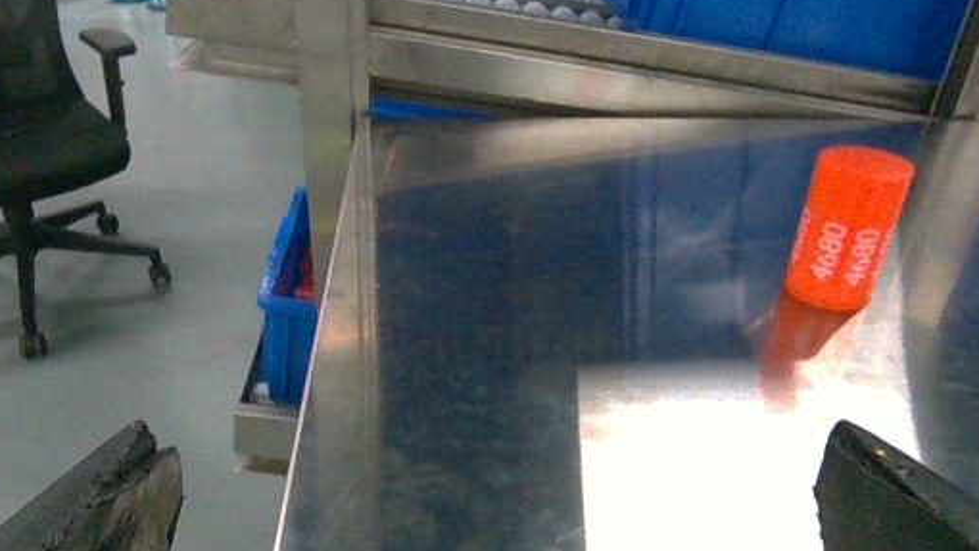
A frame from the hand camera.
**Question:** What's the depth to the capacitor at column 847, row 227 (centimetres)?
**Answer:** Somewhere near 41.7 centimetres.

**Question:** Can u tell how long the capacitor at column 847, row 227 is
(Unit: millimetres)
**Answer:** Estimated 94 millimetres.

